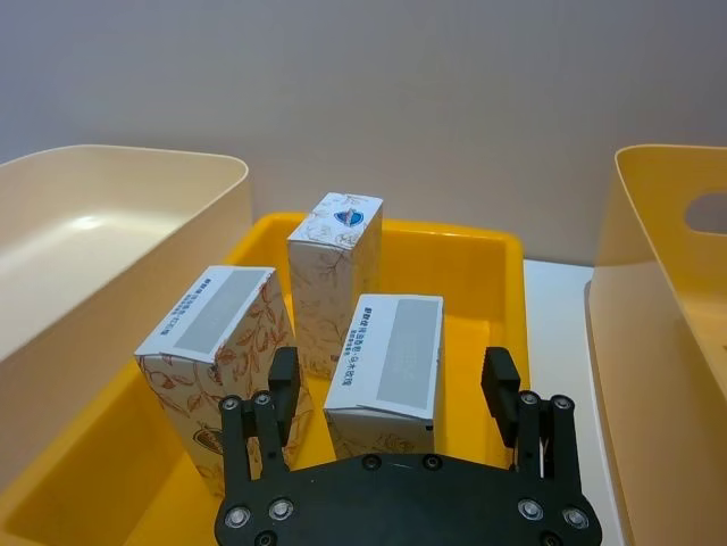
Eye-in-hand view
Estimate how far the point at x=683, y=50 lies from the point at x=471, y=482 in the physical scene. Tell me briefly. It comes to 31.7 cm.
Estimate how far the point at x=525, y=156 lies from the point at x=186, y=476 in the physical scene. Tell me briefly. It comes to 31.8 cm.
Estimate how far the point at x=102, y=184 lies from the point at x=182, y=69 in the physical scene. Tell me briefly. It comes to 16.3 cm.
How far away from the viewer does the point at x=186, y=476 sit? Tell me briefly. Its depth is about 22.6 cm.
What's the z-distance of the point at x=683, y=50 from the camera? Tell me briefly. It's roughly 28.6 cm from the lens.
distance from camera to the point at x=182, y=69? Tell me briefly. Estimated at 38.9 cm.
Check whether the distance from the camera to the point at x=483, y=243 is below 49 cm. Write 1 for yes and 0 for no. 1
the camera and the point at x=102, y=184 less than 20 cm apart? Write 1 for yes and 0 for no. 0
